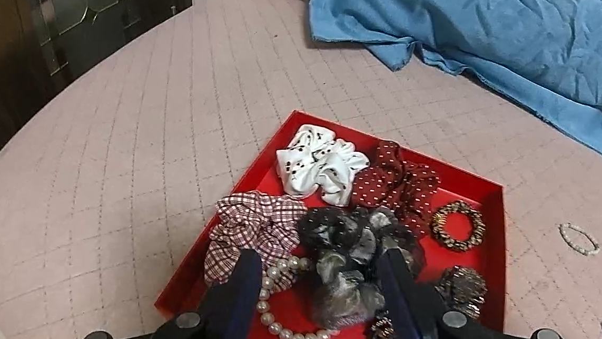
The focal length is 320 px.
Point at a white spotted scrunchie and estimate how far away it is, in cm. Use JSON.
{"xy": [321, 166], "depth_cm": 27.0}
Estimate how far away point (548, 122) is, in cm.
47.5
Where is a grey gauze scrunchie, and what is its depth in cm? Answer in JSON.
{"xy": [349, 269], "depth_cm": 21.1}
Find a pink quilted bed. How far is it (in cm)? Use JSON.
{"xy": [115, 147], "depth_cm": 32.0}
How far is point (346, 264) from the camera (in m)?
0.211
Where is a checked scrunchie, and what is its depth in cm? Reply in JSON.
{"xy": [255, 237], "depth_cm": 22.3}
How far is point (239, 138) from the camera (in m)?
0.351
